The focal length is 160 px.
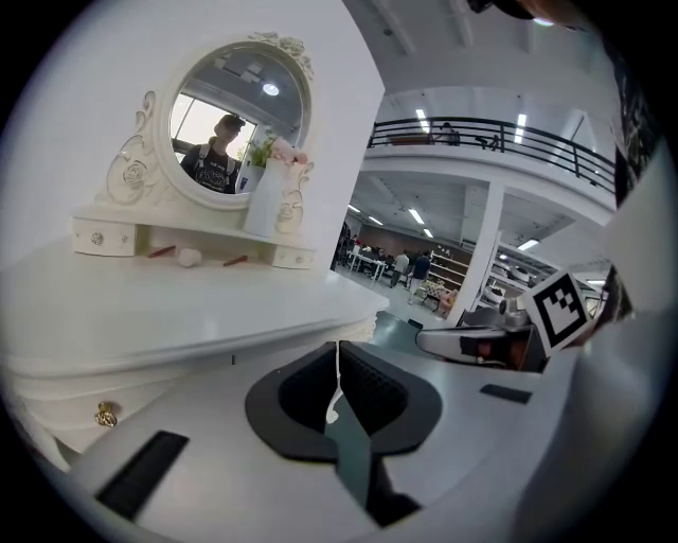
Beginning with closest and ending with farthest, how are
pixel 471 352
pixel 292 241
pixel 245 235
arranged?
pixel 471 352 < pixel 245 235 < pixel 292 241

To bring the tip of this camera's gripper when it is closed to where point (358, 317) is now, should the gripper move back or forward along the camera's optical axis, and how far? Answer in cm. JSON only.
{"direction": "forward", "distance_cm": 25.0}

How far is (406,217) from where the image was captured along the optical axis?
14.255 ft

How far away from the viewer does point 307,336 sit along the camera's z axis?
0.277 m

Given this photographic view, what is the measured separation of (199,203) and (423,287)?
17.262 ft

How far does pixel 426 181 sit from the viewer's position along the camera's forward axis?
2.485 m

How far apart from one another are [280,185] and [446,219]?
4824 millimetres

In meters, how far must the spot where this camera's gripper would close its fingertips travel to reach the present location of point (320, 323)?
0.183

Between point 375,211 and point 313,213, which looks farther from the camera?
point 375,211

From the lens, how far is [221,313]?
0.670ft

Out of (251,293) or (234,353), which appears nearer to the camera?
(234,353)

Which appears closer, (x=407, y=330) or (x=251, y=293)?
(x=251, y=293)

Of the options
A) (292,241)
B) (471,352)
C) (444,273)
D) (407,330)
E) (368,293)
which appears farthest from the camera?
(444,273)

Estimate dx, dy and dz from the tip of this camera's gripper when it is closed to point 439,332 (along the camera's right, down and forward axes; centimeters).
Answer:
(10.2, 1.5, 3.9)

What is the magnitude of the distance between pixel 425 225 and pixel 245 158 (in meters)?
4.946

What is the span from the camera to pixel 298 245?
52.2 centimetres

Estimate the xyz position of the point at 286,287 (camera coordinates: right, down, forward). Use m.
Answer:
(-0.125, 0.046, 0.381)

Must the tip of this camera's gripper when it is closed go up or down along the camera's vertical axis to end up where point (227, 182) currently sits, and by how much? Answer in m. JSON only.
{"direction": "up", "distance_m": 0.330}

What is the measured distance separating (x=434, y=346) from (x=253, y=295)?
12.12 inches

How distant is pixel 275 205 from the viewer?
1.459 feet

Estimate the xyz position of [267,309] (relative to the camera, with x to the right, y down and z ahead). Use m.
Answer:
(-0.123, 0.070, 0.264)

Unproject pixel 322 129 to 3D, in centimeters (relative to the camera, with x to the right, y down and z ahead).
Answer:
(-6.1, -58.2, 53.9)

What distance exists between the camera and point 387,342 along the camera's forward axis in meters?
1.633

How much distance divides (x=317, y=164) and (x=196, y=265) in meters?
0.575

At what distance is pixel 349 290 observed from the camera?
1.747 ft

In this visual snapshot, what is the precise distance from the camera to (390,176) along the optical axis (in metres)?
2.789

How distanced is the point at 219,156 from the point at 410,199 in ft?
14.340
